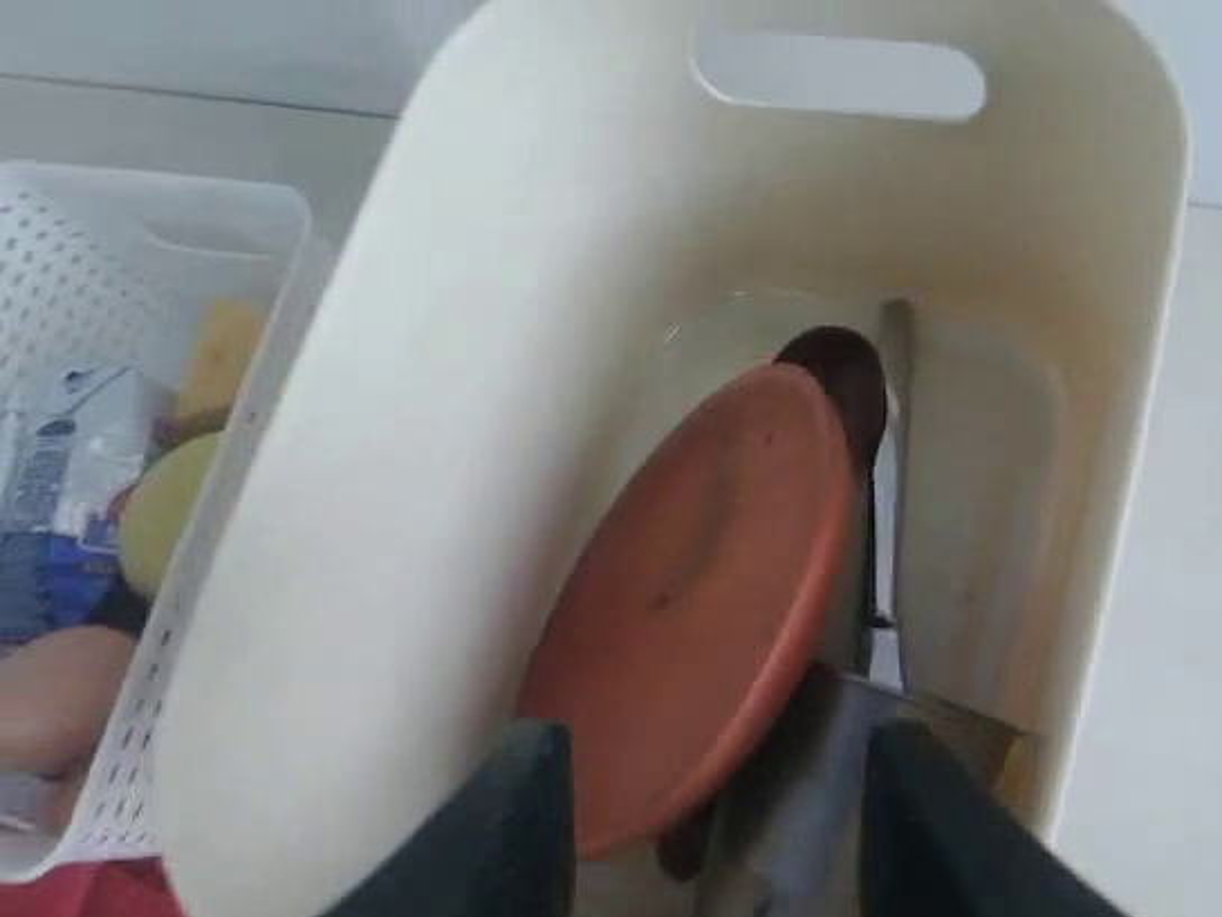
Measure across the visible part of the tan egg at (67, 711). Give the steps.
Physical span ≈ 4.3 cm
Endpoints: (67, 631), (67, 770)
Apparent span = 770 − 631 = 139 px
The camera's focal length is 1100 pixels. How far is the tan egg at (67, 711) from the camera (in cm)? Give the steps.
Distance from the camera = focal length × physical span / apparent span = 1100 × 4.3 / 139 = 34.0 cm
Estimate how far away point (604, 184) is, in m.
0.325
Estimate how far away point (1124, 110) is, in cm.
23.1
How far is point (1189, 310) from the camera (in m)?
0.349
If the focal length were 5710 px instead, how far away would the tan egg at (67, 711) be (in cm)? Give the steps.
Distance from the camera = focal length × physical span / apparent span = 5710 × 4.3 / 139 = 176.6 cm
